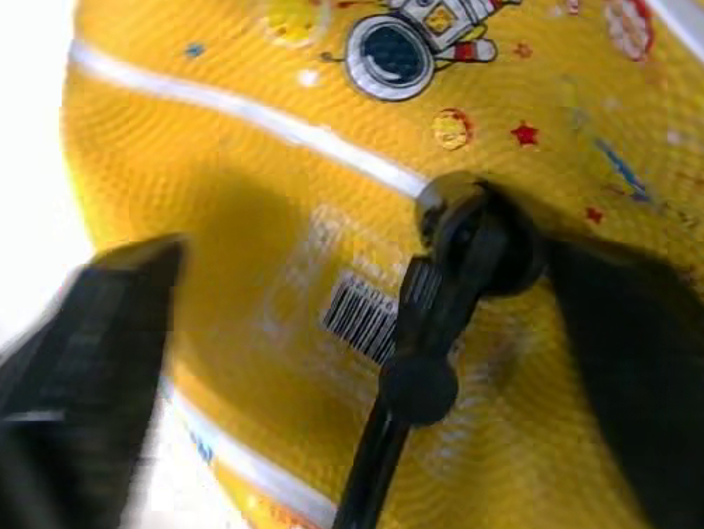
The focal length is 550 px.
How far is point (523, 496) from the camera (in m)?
0.089
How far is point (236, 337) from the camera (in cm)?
11.0
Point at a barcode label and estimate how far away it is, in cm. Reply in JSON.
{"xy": [359, 316], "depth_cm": 11.0}
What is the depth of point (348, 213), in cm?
11.2
